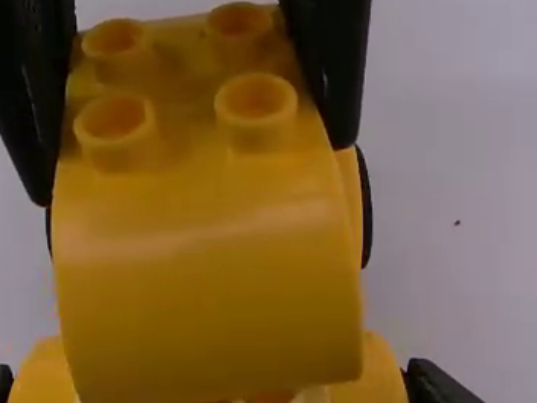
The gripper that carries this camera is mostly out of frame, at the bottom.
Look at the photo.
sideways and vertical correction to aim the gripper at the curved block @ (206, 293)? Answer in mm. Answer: left: 1, then up: 33
